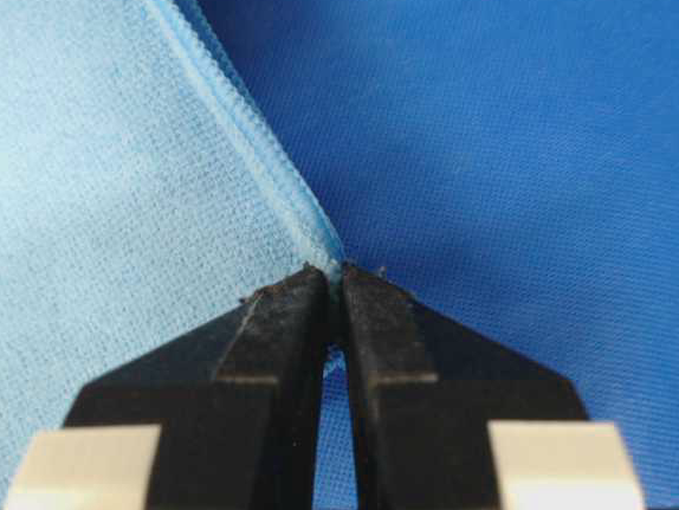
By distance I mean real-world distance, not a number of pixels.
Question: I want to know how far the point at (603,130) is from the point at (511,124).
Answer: 2.3 cm.

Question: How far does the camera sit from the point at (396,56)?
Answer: 20.4 cm.

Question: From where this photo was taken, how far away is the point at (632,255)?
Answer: 18.8 cm.

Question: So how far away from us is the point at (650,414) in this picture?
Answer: 17.9 cm.

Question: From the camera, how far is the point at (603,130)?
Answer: 19.6 cm.

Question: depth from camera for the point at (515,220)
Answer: 19.2 cm.

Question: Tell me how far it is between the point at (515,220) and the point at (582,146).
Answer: 2.6 cm.

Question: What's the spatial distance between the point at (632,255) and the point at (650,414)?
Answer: 3.8 cm.

